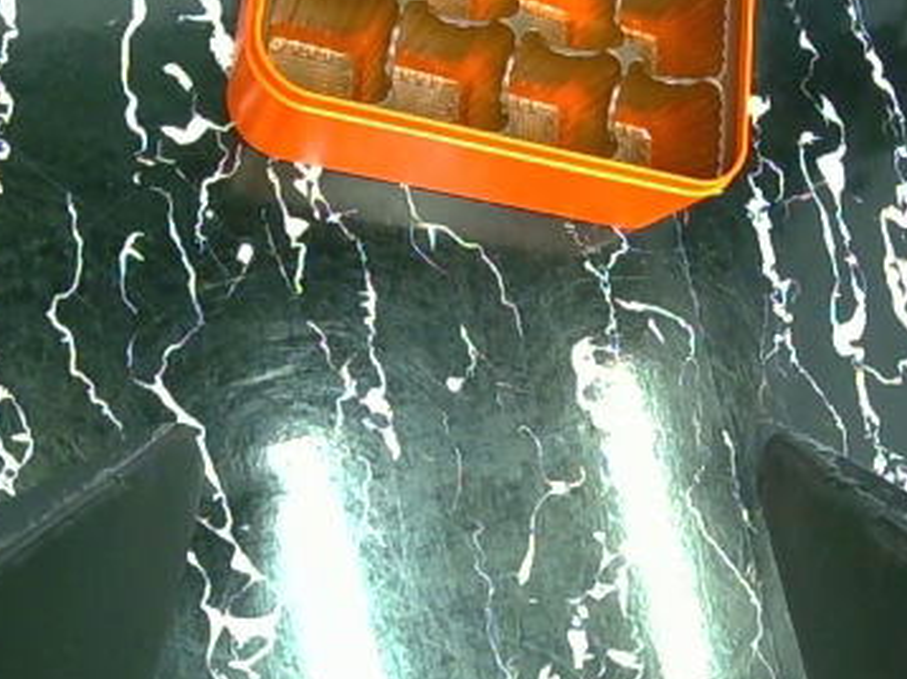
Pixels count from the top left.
The forward offset of the box at (490, 160) from the gripper's fingertips along the tool axis is 183 mm.
